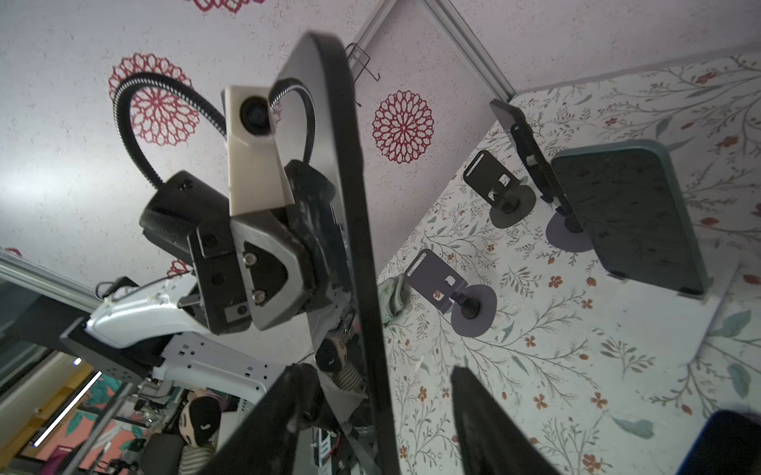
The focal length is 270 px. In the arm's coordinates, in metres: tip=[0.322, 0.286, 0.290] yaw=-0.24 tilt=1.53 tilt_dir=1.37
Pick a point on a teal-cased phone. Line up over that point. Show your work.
Teal-cased phone: pixel (625, 213)
Spot straight below the gripper: below the picture
Offset right in the picture ~ 0.127 m
Offset up in the picture ~ 0.125 m
Picture right, in the arm's axes = (cos(yaw), sin(yaw)) = (cos(-0.24), sin(-0.24)) = (0.971, -0.238)
Picture up, in the arm's axes = (-sin(yaw), cos(yaw)) = (0.238, 0.971)
Move = offset right * picture right + offset up * picture up = 0.127 * (0.971, -0.238) + 0.125 * (0.238, 0.971) = (0.153, 0.091) m
Target = tip + move = (0.322, 0.286) + (0.153, 0.091) = (0.475, 0.377) m
Distance to move = sqrt(0.153**2 + 0.091**2) = 0.178 m
Lined up already (within 0.02 m)? 0.178 >= 0.02, so no
